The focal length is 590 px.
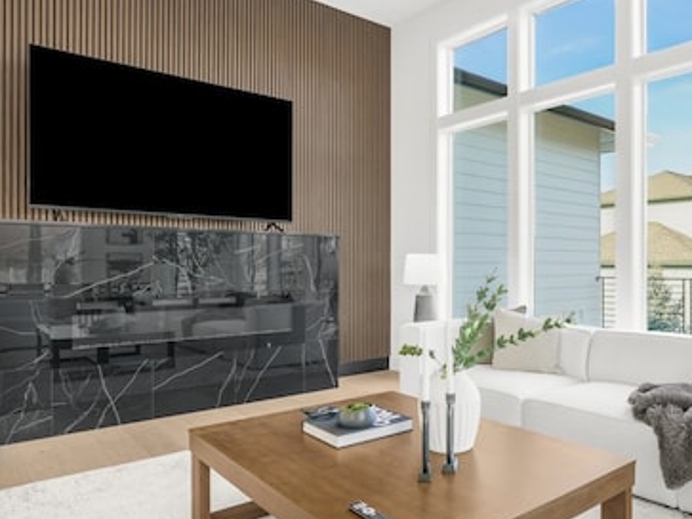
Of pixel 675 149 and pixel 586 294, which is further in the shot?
pixel 586 294

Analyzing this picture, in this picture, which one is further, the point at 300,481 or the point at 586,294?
the point at 586,294

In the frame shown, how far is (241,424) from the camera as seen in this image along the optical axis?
248 centimetres

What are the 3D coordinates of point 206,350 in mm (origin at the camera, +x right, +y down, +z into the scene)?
(-962, 652, 4472)

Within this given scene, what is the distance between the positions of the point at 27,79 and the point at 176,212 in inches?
46.3

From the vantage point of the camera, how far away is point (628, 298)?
11.8 feet

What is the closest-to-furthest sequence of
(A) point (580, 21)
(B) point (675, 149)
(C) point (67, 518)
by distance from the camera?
(C) point (67, 518), (B) point (675, 149), (A) point (580, 21)

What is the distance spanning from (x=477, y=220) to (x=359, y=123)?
57.0 inches

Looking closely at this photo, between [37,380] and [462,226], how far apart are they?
3.26 m

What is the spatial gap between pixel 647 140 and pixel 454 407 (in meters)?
2.68

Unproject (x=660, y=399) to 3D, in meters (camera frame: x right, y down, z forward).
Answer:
(1.37, 0.61, 2.39)

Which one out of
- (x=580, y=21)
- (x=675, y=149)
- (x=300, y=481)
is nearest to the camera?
(x=300, y=481)

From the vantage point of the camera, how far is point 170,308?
4.33 metres

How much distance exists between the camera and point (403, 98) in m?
5.56

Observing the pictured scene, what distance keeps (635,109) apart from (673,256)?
980 mm

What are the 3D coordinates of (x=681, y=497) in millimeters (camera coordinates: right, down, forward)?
(1376, 976, 2236)

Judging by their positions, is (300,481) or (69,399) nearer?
(300,481)

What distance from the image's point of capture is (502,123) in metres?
4.79

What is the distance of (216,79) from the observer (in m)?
4.79

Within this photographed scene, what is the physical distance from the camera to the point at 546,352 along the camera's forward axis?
346cm

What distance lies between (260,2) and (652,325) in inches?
154

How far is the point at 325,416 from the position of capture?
2.36m

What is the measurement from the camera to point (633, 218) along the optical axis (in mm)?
3590
